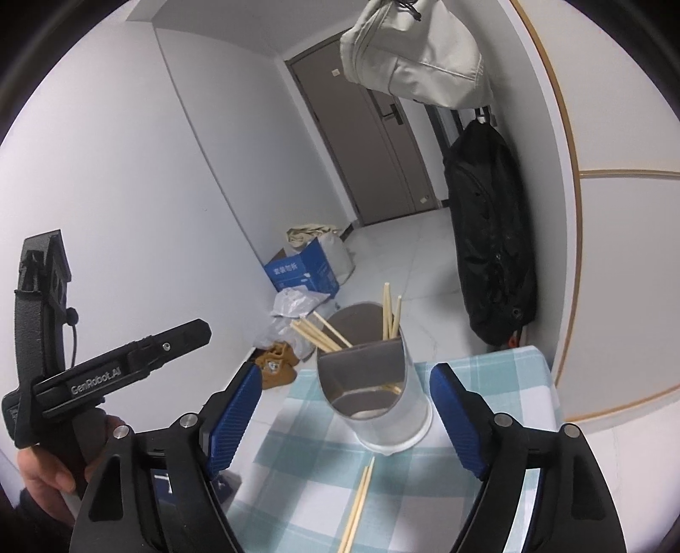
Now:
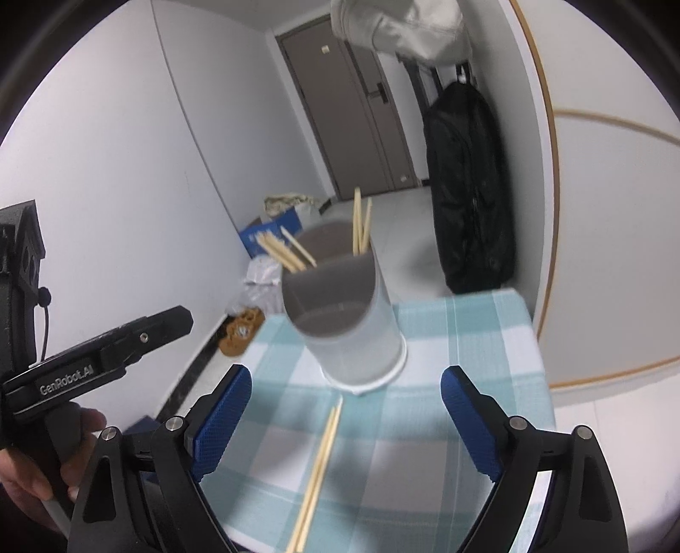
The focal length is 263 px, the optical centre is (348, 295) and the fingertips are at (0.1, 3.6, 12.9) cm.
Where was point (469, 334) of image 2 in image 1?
[489, 394]
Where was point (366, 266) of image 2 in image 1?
[395, 351]
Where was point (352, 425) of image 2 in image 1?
[382, 482]
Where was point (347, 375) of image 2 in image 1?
[379, 441]
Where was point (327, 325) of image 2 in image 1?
[361, 406]
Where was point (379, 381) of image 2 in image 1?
[407, 442]
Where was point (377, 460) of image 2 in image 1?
[404, 511]
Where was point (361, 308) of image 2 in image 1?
[392, 391]
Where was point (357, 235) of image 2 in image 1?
[387, 319]
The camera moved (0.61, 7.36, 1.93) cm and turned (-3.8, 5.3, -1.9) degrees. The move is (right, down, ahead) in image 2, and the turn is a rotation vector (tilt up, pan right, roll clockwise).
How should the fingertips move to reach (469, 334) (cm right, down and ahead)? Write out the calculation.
Same point in image 1: (489, 394)
Lens distortion: too large to triangulate
Estimated depth ≈ 31.4 cm
Right of the camera ≈ 15.8 cm
Down from the camera ≈ 5.1 cm
Offset = (right, down, depth) - fingertips = (15.8, 5.1, 31.4) - (0.1, 3.6, 12.9) = (15.7, 1.5, 18.5) cm
Between the fingers? no
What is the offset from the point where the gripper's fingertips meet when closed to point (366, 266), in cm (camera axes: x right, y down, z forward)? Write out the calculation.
Same point in image 1: (395, 351)
Lens distortion: small
With the camera's turn undone = (395, 351) rotated by (3.8, -5.3, 1.9) degrees = (368, 334)
Shift in y = 334 - 266 = 68 px
Pixels from centre = 334 - 295 = 39 px
Depth = (focal length · move down - pixels from centre · move ahead) / shift = (263 · 7.36 - 39 · 1.93) / 68 = (1935.68 - 75.27) / 68 = 1860.41 / 68 = 27.4 cm
Right of the camera = (x - centre x) · depth / focal length = (366 - 348) · 27.4 / 263 = 1.9 cm
Down from the camera = (y - centre y) · depth / focal length = (266 - 295) · 27.4 / 263 = -3.0 cm
Offset = (right, down, depth) - fingertips = (1.9, -3.0, 27.4) - (0.1, 3.6, 12.9) = (1.8, -6.6, 14.5) cm
Between the fingers? no
